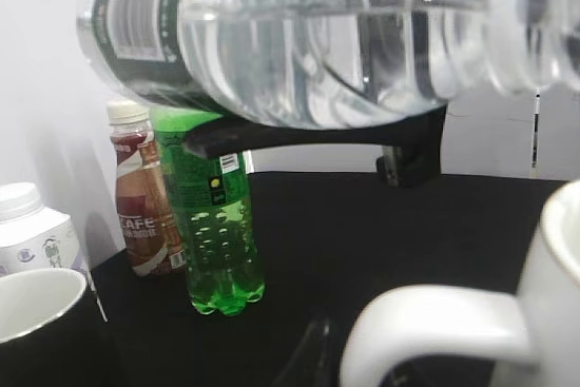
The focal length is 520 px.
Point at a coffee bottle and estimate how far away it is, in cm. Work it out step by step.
Location: (142, 192)
Edges: (118, 100), (160, 273)
Apparent size = sqrt((160 - 118)^2 + (273 - 100)^2) = 178 px
Physical size: about 15.3 cm
Distance = focal length * physical size / apparent size = 520 * 15.3 / 178 = 44.7 cm
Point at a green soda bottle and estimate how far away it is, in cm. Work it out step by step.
Location: (216, 208)
Edges: (174, 215), (250, 199)
Apparent size = sqrt((250 - 174)^2 + (215 - 199)^2) = 78 px
Physical size: about 5.7 cm
Distance = focal length * physical size / apparent size = 520 * 5.7 / 78 = 38.0 cm
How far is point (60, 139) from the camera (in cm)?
47.8
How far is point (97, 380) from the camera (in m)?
0.292
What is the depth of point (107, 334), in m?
0.304
